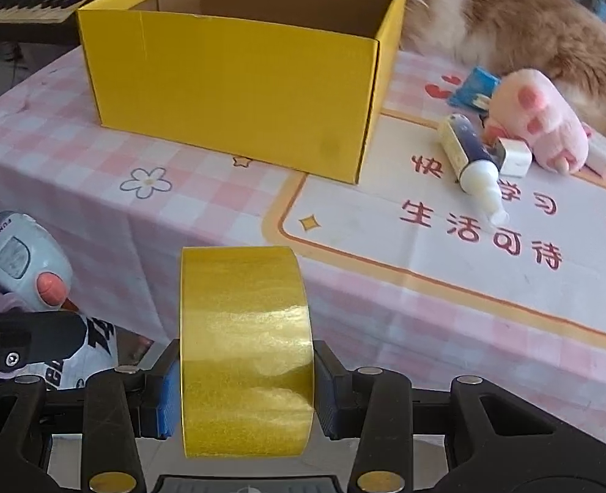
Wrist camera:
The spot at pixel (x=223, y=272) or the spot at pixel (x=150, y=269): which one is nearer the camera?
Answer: spot at pixel (x=223, y=272)
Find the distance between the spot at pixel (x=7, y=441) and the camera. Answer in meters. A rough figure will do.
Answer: 0.06
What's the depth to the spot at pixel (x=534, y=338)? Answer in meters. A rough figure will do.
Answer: 0.27
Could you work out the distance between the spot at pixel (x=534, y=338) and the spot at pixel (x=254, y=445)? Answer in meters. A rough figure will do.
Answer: 0.22
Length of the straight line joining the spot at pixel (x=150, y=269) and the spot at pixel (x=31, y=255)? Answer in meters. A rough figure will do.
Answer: 0.21
